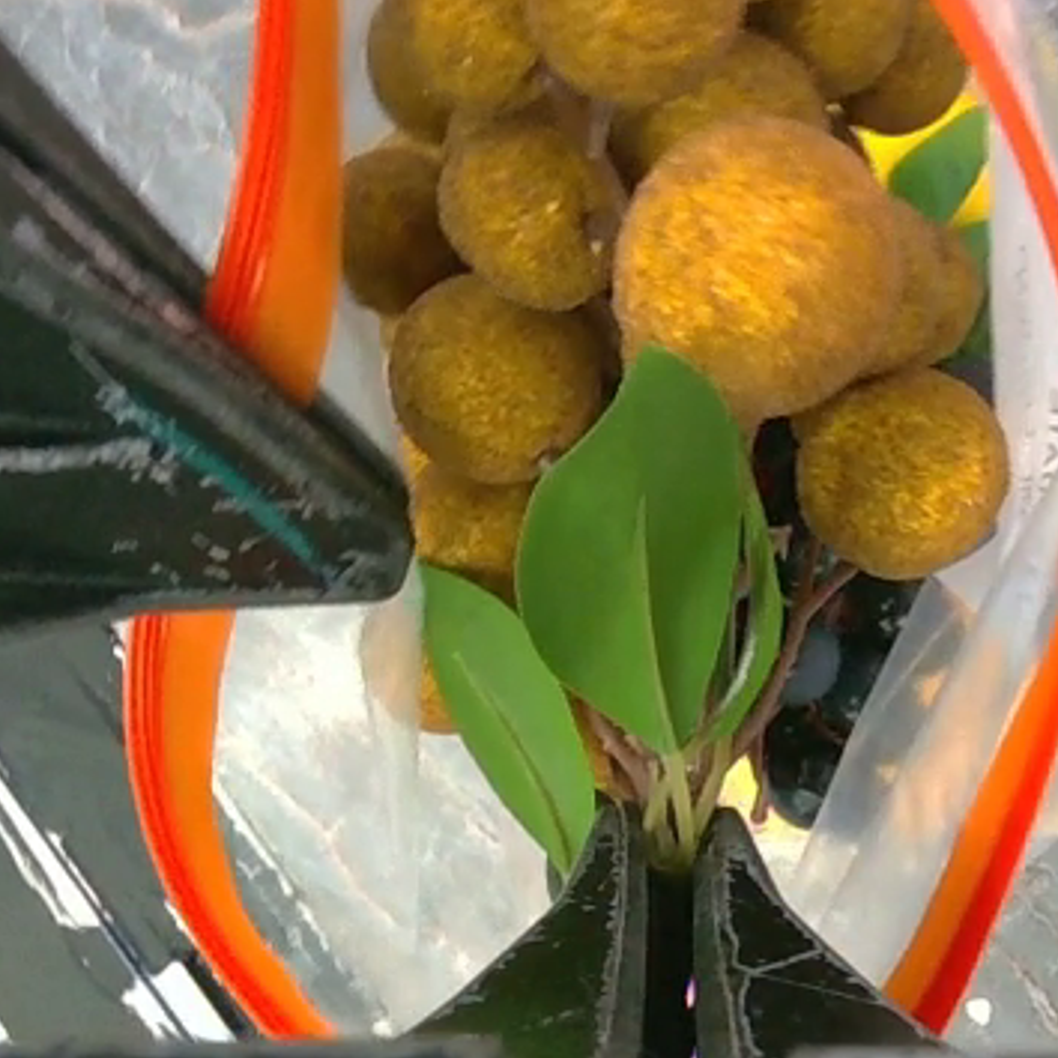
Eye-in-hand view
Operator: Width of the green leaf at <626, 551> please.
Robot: 23mm
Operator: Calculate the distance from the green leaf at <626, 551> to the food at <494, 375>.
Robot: 35mm
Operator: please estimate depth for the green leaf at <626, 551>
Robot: 120mm
